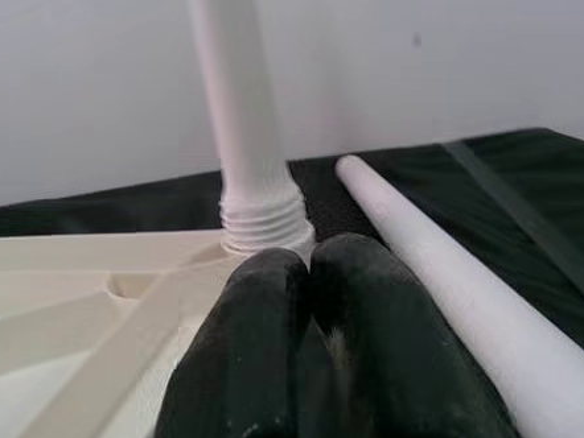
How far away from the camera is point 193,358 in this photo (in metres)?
0.068

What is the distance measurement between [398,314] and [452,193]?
43.8 cm

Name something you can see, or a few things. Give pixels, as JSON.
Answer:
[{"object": "loose leg", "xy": [463, 302]}]

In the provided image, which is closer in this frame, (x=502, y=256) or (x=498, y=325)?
(x=498, y=325)

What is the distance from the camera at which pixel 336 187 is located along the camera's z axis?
54.4cm

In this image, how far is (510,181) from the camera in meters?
0.486

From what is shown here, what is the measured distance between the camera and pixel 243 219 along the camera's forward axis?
0.284m

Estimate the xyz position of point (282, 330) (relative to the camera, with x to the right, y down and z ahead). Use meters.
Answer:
(-0.001, 0.014, 0.066)

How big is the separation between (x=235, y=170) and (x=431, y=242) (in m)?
0.129

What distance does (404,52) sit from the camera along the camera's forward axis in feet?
1.900

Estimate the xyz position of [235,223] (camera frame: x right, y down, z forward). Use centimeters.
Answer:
(-3.1, 0.2, 28.5)

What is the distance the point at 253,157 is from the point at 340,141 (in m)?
0.355

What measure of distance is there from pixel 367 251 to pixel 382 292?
0.014m

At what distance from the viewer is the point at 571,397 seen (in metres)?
0.182

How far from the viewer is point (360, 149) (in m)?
0.626

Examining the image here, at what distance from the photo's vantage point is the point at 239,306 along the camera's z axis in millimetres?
71

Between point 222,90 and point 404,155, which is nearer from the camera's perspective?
point 222,90
